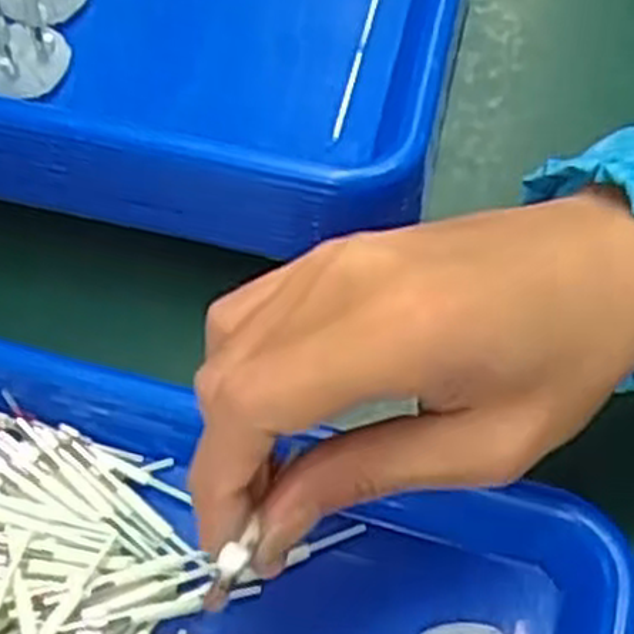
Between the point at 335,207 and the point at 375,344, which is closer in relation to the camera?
the point at 375,344

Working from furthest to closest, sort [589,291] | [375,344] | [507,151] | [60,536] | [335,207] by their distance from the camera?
[507,151] > [335,207] > [60,536] > [589,291] > [375,344]

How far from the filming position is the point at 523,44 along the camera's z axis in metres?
0.517

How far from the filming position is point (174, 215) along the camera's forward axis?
40.1cm

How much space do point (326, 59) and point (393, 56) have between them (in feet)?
0.100

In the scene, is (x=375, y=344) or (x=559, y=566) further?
(x=559, y=566)

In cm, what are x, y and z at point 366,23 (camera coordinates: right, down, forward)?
(2.0, -12.3, 44.1)

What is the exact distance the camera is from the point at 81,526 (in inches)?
13.77

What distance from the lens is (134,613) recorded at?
0.333 m

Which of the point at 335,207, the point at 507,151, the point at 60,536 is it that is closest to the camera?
the point at 60,536

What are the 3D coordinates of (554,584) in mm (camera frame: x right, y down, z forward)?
(77, 88, 350)

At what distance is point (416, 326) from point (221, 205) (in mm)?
175

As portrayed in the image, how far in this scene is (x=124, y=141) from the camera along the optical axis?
0.377 meters

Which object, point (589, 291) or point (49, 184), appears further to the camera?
point (49, 184)

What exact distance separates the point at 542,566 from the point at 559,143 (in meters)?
0.224

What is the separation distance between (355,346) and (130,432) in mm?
175

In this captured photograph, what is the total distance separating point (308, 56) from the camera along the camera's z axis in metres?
0.444

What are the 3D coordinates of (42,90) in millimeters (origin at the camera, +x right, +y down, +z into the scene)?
(-111, -92, 414)

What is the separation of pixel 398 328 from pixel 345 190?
0.151 m

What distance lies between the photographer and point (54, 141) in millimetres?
383

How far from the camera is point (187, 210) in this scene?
397mm

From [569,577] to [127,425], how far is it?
0.163 metres

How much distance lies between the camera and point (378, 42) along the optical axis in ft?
1.417
